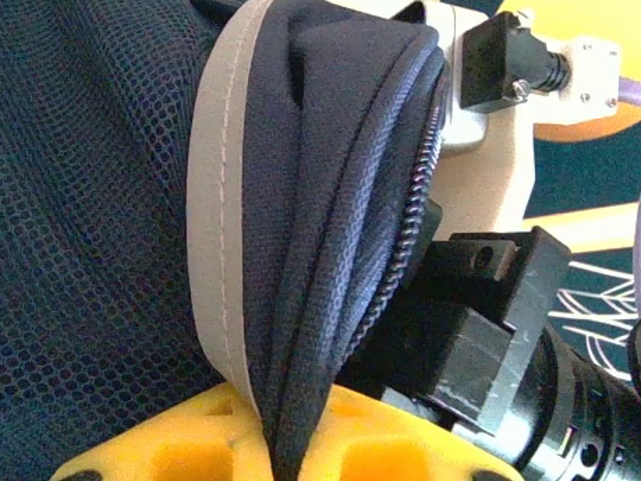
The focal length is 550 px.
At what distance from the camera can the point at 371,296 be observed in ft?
0.272

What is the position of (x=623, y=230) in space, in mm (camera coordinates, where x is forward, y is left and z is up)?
(568, -296, 10)

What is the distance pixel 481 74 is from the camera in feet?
0.487

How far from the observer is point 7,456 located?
105mm

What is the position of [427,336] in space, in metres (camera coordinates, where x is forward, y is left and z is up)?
(0.114, -0.021, -0.019)

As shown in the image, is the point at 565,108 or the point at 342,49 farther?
the point at 565,108

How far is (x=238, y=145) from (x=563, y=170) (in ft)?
1.805

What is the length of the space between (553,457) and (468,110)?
9.0 cm

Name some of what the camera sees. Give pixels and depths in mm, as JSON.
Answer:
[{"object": "student bag", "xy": [4, 179], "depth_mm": 123}]

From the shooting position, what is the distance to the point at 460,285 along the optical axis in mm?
127

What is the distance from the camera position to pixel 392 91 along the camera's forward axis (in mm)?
88

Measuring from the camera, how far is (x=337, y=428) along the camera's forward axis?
77 mm

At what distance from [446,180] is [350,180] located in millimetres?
86

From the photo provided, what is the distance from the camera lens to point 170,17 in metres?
0.129

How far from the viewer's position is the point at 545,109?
0.529 feet

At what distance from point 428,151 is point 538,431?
3.55 inches

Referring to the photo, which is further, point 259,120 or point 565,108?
point 565,108

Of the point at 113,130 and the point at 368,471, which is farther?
the point at 113,130
